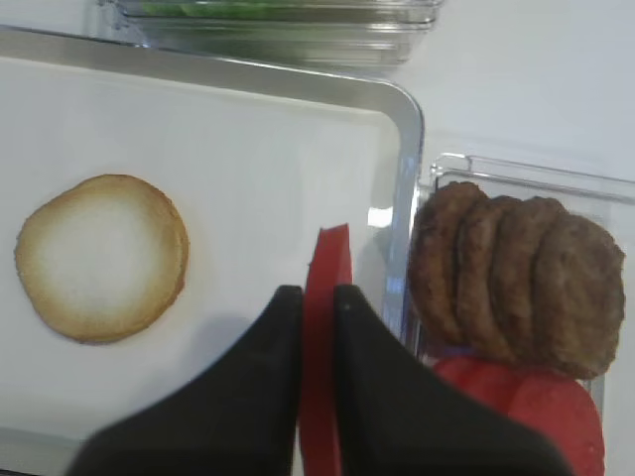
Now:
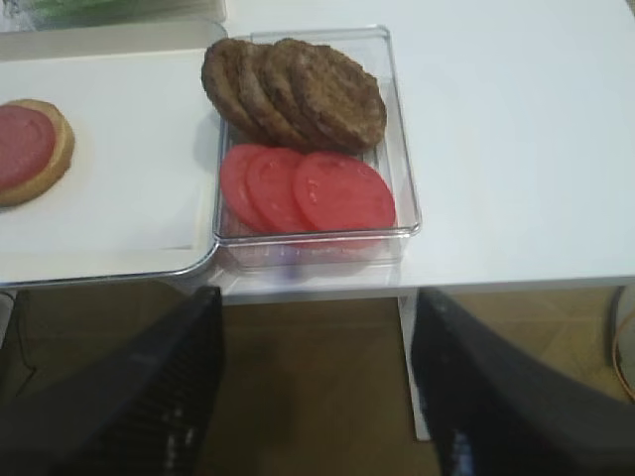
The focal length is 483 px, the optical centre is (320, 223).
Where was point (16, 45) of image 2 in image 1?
[111, 54]
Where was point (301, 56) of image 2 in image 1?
[559, 268]
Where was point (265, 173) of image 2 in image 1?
hidden
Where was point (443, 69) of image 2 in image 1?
out of view
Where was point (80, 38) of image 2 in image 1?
[207, 65]
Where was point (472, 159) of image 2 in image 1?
out of view
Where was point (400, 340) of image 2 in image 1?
hidden
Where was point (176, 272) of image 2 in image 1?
out of view
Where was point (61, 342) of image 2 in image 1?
hidden
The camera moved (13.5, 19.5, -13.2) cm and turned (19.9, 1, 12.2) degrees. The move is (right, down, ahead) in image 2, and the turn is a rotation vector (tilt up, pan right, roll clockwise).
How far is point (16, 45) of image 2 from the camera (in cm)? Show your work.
Match in image 1: (111, 54)
Lens distortion: small
With the camera's turn undone = (111, 54) rotated by (-19.9, -1, -12.2) degrees = (97, 273)
Disparity in y = 273 - 45 = 228 px
Pixels from centre = 273 - 223 = 50 px
Depth = (focal length * move down - pixels from centre * move ahead) / disparity = (483 * 19.5 - 50 * (-13.2)) / 228 = (9418.5 - (-660)) / 228 = 10078.5 / 228 = 44.2 cm
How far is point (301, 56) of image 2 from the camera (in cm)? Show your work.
Match in image 1: (559, 268)
Lens distortion: small
With the camera's turn undone = (559, 268) rotated by (-19.9, -1, -12.2) degrees = (590, 390)
Disparity in y = 390 - 56 = 334 px
Pixels from centre = 390 - 223 = 167 px
Depth = (focal length * move down - pixels from centre * move ahead) / disparity = (483 * 19.5 - 167 * (-13.2)) / 334 = (9418.5 - (-2204.4)) / 334 = 11622.9 / 334 = 34.8 cm
